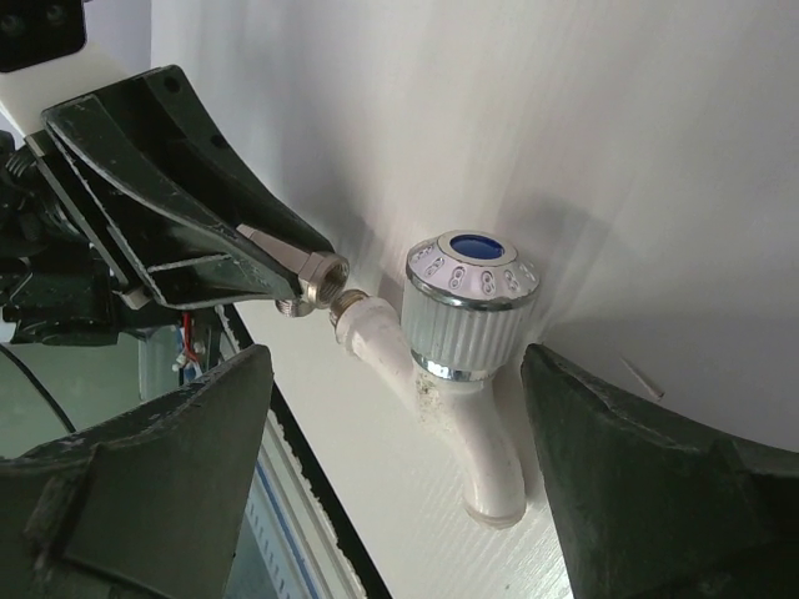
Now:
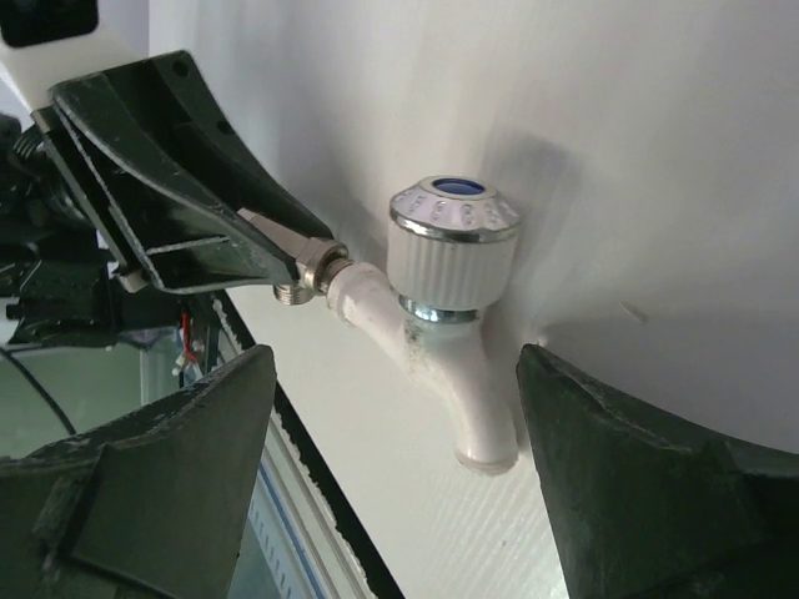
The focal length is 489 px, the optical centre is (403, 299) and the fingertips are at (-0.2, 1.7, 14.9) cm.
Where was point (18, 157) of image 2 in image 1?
[10, 175]
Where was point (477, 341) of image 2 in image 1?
[489, 396]
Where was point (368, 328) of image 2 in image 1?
[378, 368]
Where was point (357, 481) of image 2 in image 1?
[361, 507]
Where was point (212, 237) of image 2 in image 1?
[213, 255]
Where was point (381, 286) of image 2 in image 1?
[391, 323]
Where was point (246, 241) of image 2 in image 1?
[248, 259]
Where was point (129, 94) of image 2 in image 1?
[122, 113]
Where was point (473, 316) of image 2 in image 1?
[487, 375]
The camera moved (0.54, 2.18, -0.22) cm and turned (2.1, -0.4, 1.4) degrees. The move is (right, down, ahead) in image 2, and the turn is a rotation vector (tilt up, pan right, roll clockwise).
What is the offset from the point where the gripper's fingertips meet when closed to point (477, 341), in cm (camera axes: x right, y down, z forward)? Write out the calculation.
Same point in image 1: (489, 396)
Lens distortion: small
Without the rotation = (489, 396) rotated by (-2.1, 0.4, -1.4) degrees = (496, 413)
Parallax in y = 413 - 341 = 72 px
Pixels from centre = 413 - 299 = 114 px
Depth = (focal length × move down - pixels from centre × move ahead) / parallax = (489 × 2.18 - 114 × (-0.22)) / 72 = (1066.02 - (-25.08)) / 72 = 1091.1 / 72 = 15.2 cm
Right of the camera = (x - centre x) × depth / focal length = (477 - 403) × 15.2 / 489 = 2.3 cm
Down from the camera = (y - centre y) × depth / focal length = (341 - 299) × 15.2 / 489 = 1.3 cm
From the fingertips = (right, down, depth) - fingertips = (2.3, 1.3, 15.2) - (-0.2, 1.7, 14.9) = (2.5, -0.4, 0.3) cm
Between the fingers? maybe
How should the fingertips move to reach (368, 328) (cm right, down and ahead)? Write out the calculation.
Same point in image 1: (378, 368)
Lens distortion: small
Without the rotation = (378, 368) rotated by (-2.1, 0.4, -1.4) degrees = (383, 387)
Parallax in y = 387 - 328 = 59 px
Pixels from centre = 387 - 299 = 88 px
Depth = (focal length × move down - pixels from centre × move ahead) / parallax = (489 × 2.18 - 88 × (-0.22)) / 59 = (1066.02 - (-19.36)) / 59 = 1085.38 / 59 = 18.4 cm
Right of the camera = (x - centre x) × depth / focal length = (368 - 403) × 18.4 / 489 = -1.3 cm
Down from the camera = (y - centre y) × depth / focal length = (328 - 299) × 18.4 / 489 = 1.1 cm
From the fingertips = (right, down, depth) - fingertips = (-1.3, 1.1, 18.4) - (-0.2, 1.7, 14.9) = (-1.1, -0.6, 3.5) cm
Between the fingers? no
